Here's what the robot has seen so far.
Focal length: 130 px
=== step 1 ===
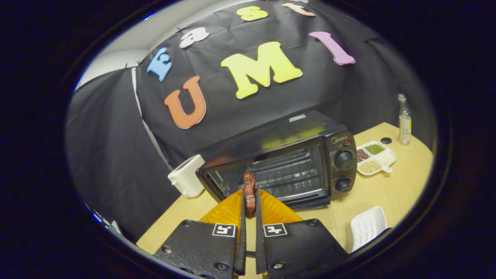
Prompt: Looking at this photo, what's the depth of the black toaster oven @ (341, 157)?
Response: 16.8 cm

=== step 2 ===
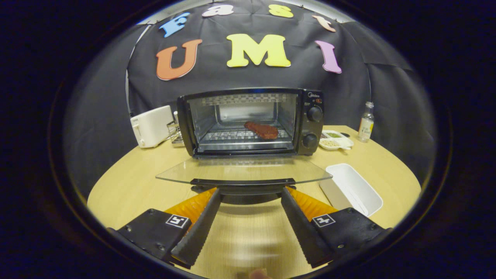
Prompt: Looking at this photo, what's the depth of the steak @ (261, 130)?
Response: 33.8 cm

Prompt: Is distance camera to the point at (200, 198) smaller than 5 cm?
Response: No

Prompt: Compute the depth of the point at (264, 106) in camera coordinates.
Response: 45.7 cm

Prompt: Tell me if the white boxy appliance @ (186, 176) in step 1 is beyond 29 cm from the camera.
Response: Yes

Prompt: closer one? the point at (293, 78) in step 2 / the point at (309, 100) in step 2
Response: The point at (309, 100) in step 2

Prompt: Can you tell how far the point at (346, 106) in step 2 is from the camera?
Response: 64.4 cm

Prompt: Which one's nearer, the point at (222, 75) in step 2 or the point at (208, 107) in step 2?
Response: The point at (208, 107) in step 2

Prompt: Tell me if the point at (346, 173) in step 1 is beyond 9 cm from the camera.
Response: Yes

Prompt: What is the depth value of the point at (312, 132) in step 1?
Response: 20.9 cm

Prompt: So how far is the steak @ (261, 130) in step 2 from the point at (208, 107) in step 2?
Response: 19.9 cm

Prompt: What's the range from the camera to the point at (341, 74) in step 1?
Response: 42.1 cm

